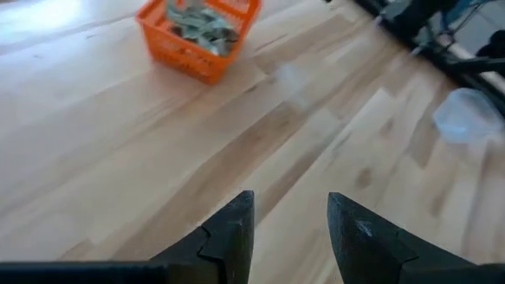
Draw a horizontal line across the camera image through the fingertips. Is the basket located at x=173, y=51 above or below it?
above

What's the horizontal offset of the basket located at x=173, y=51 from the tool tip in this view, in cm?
left: 12.1

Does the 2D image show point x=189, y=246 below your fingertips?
yes

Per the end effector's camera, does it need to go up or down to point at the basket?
up

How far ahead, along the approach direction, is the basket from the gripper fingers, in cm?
25.0

